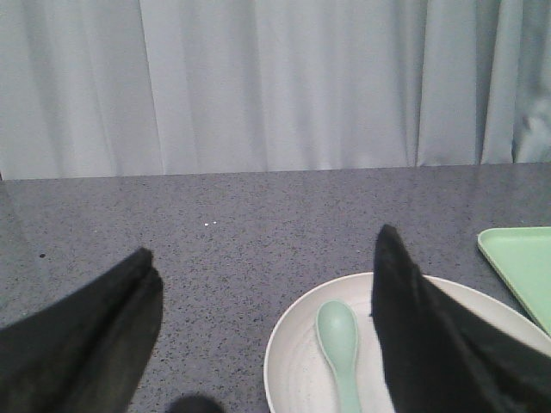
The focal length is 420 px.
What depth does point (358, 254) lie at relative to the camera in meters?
0.50

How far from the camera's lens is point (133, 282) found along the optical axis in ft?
0.31

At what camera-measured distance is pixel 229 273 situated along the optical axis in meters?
0.48

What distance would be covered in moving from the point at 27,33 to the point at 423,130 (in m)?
0.65

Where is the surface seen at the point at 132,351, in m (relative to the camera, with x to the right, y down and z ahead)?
(-0.031, 0.035, 0.091)

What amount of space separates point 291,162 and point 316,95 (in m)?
0.12

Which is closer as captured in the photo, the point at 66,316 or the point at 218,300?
the point at 66,316

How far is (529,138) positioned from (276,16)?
47.1 centimetres

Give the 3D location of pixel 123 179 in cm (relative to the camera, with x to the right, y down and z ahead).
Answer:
(-26.7, -1.4, 74.2)

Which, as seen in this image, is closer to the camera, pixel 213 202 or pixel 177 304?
pixel 177 304

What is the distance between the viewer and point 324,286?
0.40 meters

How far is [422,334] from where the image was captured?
86mm

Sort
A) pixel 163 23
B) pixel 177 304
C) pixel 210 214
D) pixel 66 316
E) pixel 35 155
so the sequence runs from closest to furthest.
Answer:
pixel 66 316
pixel 177 304
pixel 210 214
pixel 163 23
pixel 35 155

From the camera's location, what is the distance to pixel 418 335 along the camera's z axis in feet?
0.29

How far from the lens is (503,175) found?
685 mm

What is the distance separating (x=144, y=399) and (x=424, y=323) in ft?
1.02

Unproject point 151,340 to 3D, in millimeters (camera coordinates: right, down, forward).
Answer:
(-30, 36, 100)

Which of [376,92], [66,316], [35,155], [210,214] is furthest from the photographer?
[35,155]

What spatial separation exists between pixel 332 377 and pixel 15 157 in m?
0.67

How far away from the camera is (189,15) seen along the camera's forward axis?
2.108 feet

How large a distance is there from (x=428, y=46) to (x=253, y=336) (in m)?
0.51

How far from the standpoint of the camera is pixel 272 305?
423 mm

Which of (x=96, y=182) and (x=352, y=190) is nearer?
(x=352, y=190)
